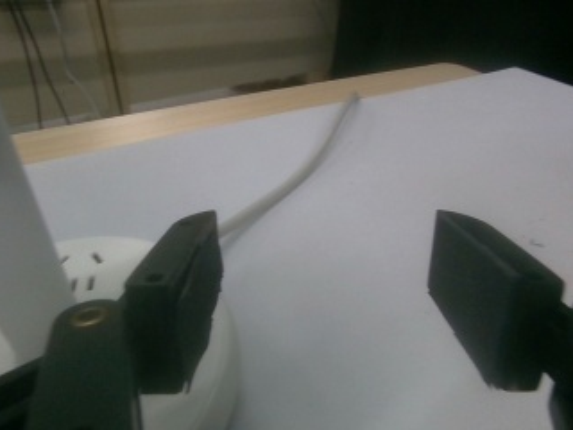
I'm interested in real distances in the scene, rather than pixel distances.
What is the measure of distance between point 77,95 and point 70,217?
1.169m

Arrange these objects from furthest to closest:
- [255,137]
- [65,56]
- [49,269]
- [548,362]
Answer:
[65,56] → [255,137] → [49,269] → [548,362]

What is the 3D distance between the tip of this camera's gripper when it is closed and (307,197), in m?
0.143

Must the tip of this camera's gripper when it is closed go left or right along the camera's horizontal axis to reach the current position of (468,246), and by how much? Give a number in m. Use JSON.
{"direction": "right", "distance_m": 0.030}

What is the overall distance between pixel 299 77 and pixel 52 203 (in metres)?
1.584

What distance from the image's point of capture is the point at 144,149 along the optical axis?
288mm

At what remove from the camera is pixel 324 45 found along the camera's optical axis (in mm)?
1671

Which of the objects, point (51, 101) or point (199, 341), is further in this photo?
point (51, 101)

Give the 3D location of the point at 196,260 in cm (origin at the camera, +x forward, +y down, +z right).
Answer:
(8.2, 1.0, -1.9)

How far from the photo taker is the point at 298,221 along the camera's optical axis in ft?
0.769

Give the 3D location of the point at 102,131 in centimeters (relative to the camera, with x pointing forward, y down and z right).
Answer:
(34.1, -7.4, -16.2)

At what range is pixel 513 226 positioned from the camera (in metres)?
0.244

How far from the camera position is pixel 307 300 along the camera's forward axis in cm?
18.8

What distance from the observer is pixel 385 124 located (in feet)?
1.155

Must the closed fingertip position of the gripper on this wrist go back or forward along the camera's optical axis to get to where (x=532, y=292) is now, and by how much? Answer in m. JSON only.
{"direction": "back", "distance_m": 0.041}

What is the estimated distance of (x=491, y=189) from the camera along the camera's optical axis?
278 mm

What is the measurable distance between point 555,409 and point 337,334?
0.371 ft

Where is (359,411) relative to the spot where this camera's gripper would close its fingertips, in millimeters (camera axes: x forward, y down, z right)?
(34, 68, 17)

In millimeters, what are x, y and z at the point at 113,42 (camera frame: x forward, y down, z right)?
(1219, -547, -547)

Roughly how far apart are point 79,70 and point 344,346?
130.0 cm

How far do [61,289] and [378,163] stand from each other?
236 millimetres

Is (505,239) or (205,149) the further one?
(205,149)

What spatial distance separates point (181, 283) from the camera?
0.074 meters

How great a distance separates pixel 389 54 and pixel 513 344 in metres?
1.278

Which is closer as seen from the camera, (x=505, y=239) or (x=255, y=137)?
(x=505, y=239)

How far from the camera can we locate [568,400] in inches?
2.43

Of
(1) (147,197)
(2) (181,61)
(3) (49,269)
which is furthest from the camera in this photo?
(2) (181,61)
